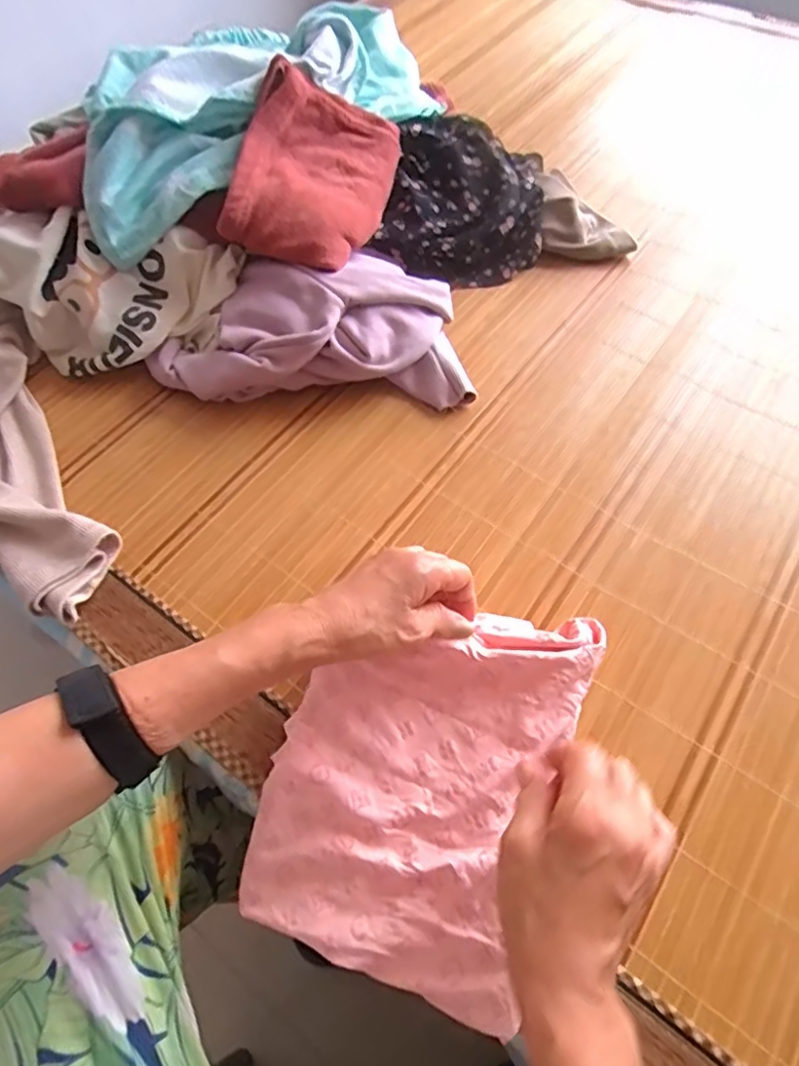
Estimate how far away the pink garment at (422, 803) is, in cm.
41.9
